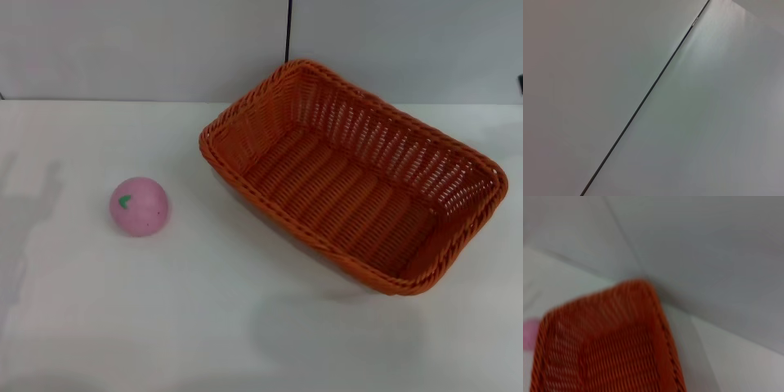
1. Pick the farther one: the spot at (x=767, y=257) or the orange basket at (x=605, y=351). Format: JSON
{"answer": "orange basket at (x=605, y=351)"}
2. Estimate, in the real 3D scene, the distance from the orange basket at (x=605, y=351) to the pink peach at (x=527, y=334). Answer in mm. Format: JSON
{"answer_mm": 153}
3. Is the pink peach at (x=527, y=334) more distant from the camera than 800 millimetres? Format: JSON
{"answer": false}
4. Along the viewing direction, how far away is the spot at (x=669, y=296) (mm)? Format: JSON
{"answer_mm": 461}
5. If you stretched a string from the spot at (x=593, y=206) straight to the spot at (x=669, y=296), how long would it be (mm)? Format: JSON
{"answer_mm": 202}
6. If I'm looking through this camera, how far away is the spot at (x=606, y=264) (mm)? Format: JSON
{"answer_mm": 511}
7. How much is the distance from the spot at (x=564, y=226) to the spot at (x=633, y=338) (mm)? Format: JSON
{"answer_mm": 257}
